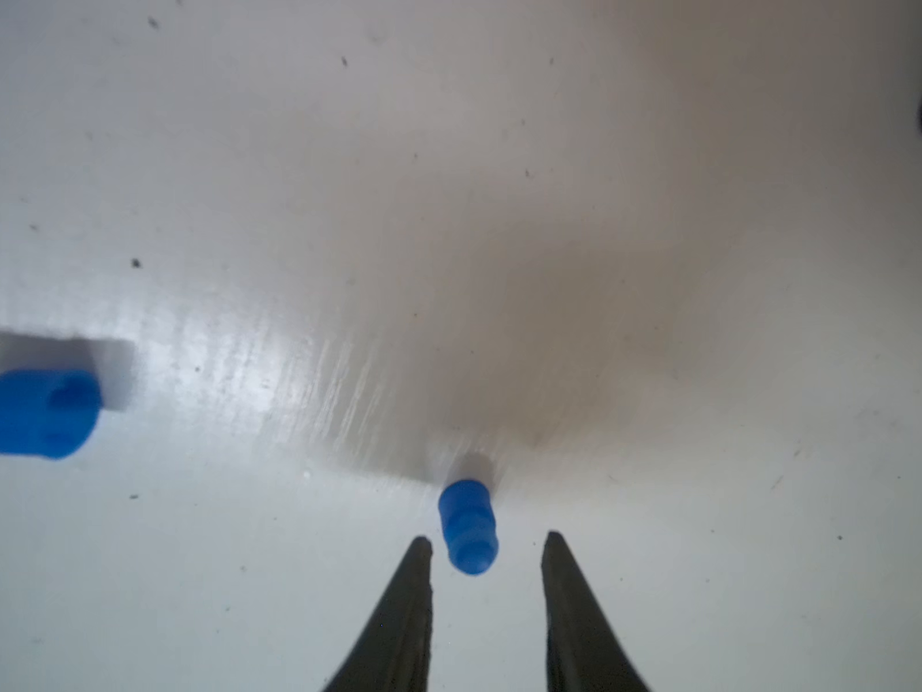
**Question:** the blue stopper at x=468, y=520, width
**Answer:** It's about 1.5 centimeters across.

